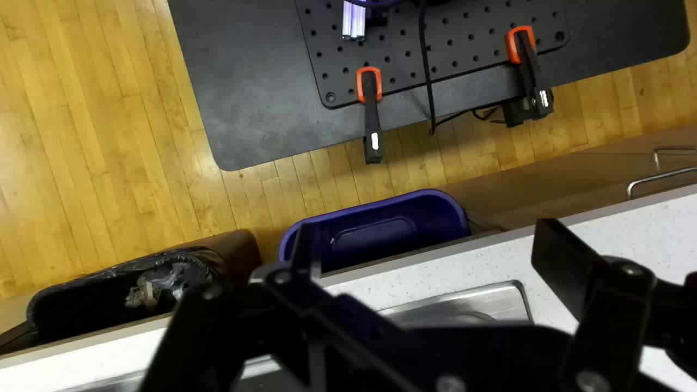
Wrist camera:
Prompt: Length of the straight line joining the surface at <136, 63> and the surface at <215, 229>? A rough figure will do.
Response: About 58 cm

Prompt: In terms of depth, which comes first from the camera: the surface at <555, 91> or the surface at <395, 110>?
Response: The surface at <395, 110>

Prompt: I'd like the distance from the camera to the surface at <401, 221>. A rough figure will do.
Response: About 96 cm

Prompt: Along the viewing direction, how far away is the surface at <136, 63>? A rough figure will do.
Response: About 126 cm

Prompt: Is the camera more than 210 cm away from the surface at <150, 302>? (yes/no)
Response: No

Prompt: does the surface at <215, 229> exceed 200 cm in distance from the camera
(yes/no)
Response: No

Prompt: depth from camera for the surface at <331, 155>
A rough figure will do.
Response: About 129 cm

